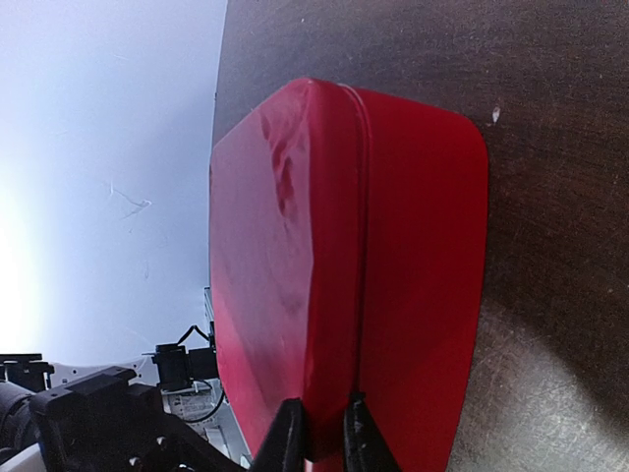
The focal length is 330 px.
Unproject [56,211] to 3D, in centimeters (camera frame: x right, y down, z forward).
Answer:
(-54.5, -4.5, 54.3)

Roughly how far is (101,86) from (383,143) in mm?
670

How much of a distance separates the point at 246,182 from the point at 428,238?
7.4 centimetres

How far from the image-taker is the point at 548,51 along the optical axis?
77 millimetres

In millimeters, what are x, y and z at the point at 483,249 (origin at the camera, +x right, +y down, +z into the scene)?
(57, 5, 107)

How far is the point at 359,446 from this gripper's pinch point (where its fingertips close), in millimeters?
29

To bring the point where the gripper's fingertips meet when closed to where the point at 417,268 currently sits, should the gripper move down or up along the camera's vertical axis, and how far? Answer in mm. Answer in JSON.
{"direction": "up", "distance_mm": 44}

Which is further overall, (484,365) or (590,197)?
(484,365)

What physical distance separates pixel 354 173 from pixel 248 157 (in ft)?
0.20

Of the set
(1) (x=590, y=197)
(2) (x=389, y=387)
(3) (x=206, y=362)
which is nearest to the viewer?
(1) (x=590, y=197)

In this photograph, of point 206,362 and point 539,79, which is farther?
point 206,362

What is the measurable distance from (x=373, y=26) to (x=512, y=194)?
119 millimetres

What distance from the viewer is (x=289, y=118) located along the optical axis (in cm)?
8.7

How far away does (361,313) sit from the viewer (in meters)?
0.09

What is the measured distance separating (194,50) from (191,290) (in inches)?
21.05

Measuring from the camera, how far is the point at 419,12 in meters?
0.12

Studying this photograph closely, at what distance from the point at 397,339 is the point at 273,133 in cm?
7.3

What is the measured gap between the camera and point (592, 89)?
0.07 m

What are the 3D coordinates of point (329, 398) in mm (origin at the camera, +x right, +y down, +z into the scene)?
(3, 44, 81)

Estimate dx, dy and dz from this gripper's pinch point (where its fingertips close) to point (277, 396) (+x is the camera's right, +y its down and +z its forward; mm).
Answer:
(-16, 0, 10)

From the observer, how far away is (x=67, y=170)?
1.741ft

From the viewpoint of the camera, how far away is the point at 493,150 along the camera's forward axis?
103 millimetres

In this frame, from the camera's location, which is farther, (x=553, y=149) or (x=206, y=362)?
(x=206, y=362)

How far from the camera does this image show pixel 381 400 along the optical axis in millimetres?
94

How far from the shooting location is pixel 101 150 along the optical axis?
21.86 inches

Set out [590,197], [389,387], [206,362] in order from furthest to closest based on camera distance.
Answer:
[206,362] > [389,387] > [590,197]

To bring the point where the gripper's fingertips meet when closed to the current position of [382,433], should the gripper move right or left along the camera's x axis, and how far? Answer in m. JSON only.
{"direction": "right", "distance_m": 0.020}
